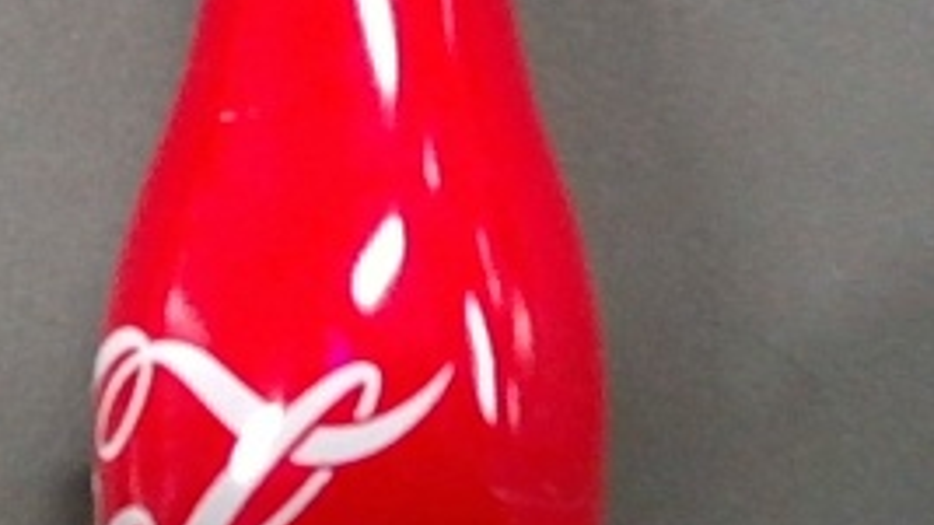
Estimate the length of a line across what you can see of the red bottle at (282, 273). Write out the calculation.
Actual size ~ 4.2 cm
Edges: (120, 273), (582, 273)
Size in the image = 582 - 120 = 462 px
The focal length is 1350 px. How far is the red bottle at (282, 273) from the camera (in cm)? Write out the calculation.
Distance from the camera = focal length * actual size / size in the image = 1350 * 4.2 / 462 = 12.3 cm
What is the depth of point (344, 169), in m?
0.115
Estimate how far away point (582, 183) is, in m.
0.161
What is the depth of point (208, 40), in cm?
12.5
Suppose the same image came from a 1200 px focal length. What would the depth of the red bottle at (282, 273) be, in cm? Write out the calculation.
Distance from the camera = focal length * actual size / size in the image = 1200 * 4.2 / 462 = 10.9 cm
